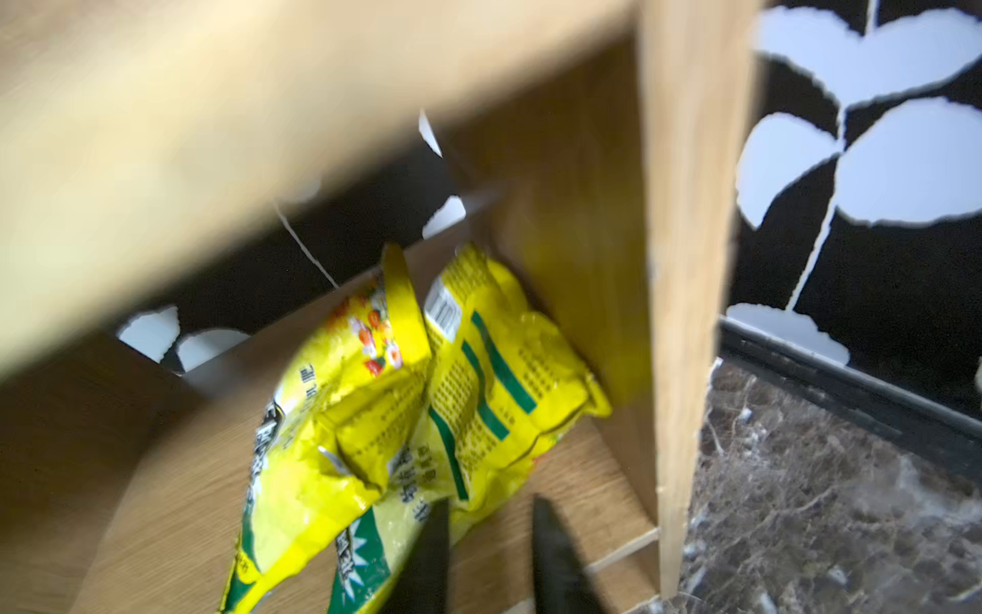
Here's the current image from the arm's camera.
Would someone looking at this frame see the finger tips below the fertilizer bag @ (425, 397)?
yes
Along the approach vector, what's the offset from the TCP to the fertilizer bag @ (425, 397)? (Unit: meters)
0.047m
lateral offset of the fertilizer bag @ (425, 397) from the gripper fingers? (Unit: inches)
left by 1.0in
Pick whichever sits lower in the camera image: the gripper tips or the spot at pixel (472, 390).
the gripper tips
